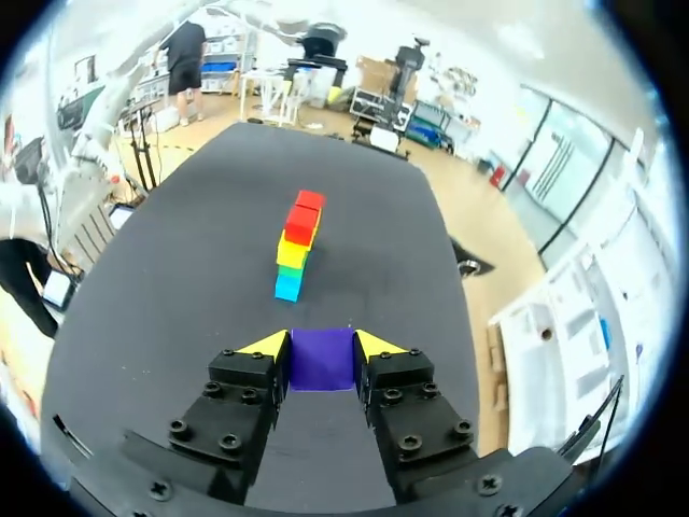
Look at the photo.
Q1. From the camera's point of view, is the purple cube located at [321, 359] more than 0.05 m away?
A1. Yes.

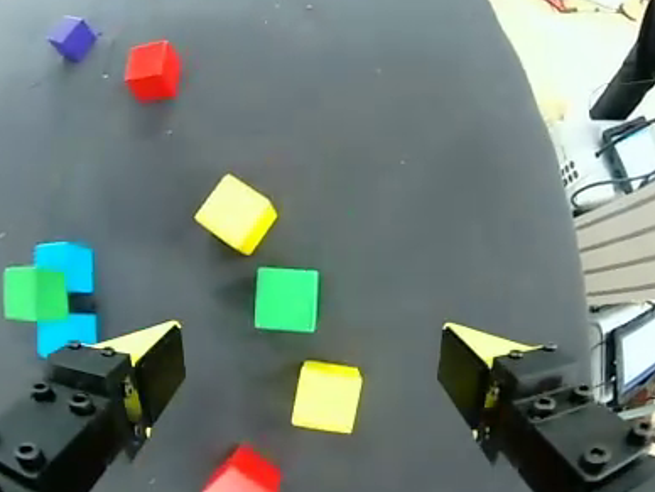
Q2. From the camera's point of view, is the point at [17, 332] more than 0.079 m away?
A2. Yes.

